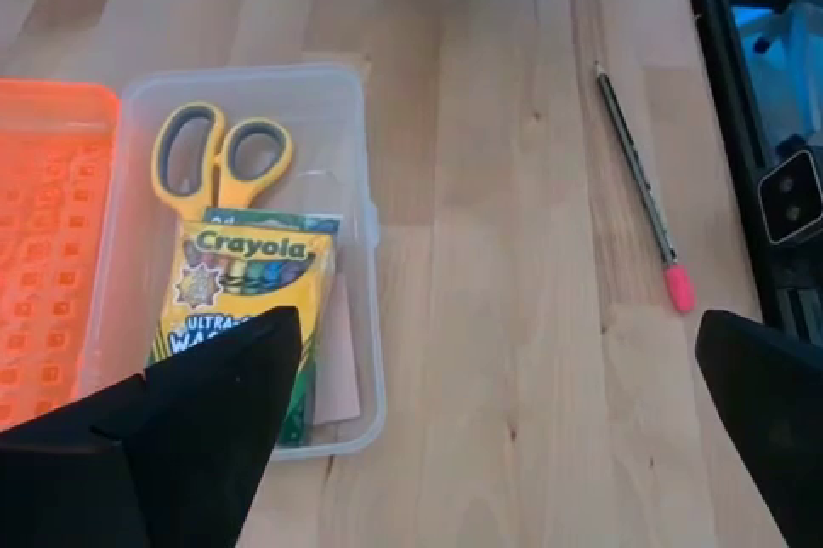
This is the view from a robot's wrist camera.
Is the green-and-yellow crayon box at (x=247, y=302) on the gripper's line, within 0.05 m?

no

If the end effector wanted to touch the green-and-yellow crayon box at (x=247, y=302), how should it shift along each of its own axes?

0.101 m left, then 0.054 m down, then 0.130 m forward

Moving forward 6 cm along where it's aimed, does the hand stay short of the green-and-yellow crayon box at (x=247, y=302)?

yes

